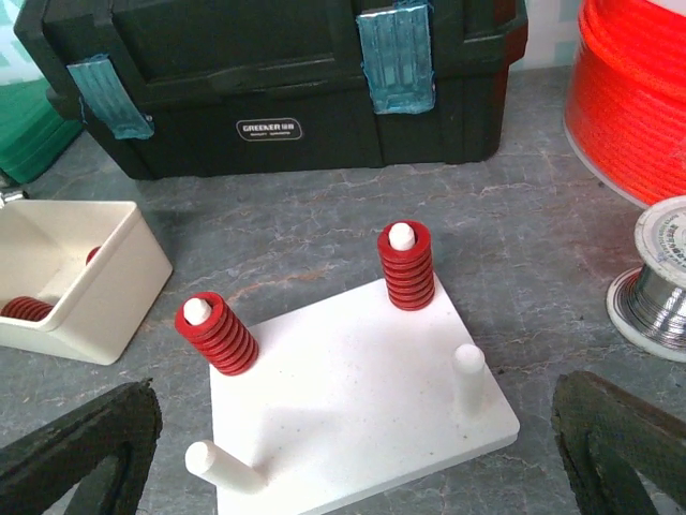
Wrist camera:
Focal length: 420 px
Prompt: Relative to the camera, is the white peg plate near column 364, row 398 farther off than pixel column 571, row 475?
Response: Yes.

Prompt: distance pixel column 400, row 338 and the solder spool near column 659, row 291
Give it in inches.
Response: ~5.3 inches.

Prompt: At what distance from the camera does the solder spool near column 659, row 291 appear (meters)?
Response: ~0.207 meters.

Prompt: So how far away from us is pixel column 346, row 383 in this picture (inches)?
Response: ~9.4 inches.

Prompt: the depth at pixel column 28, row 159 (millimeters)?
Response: ~500 millimeters.

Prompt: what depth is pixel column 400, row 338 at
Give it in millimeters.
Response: ~249 millimeters.

